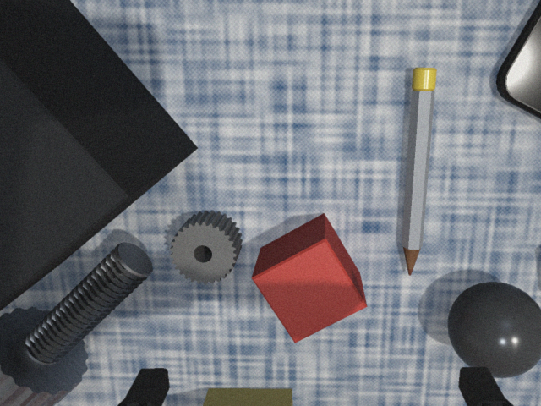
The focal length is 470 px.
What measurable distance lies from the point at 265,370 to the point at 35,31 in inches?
7.37

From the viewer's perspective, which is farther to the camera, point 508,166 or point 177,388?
point 177,388

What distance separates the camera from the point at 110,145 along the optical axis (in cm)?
15.1

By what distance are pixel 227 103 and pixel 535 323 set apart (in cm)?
16.4

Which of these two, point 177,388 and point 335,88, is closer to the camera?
point 335,88

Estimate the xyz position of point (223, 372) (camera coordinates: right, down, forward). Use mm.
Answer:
(-25, 91, 254)

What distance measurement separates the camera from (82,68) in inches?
6.76

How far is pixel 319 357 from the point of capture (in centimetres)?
24.6

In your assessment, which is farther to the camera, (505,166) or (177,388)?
(177,388)

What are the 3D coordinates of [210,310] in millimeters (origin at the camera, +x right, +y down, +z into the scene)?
(-31, 55, 244)

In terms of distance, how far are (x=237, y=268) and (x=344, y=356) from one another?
0.07m

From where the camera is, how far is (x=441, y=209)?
218 millimetres

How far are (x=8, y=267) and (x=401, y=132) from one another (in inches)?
6.30

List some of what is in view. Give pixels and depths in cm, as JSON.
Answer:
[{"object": "box", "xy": [37, 148], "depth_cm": 13.7}, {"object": "cube", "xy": [308, 278], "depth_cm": 19.5}, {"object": "gear", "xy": [201, 257], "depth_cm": 22.1}, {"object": "ball", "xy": [498, 329], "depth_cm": 19.0}, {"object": "pencil", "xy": [418, 162], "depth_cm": 20.4}, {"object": "bolt", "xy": [40, 351], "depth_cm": 22.0}]

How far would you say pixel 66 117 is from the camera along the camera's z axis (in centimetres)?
14.0

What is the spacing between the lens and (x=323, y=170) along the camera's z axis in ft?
0.71

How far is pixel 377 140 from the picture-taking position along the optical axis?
0.695 feet

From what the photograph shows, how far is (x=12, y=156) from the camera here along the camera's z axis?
139 millimetres
